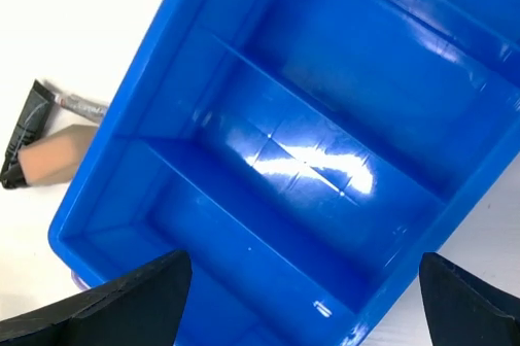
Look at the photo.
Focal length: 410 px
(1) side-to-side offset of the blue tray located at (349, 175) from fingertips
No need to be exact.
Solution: 3 cm right
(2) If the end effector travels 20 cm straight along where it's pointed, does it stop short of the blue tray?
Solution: No
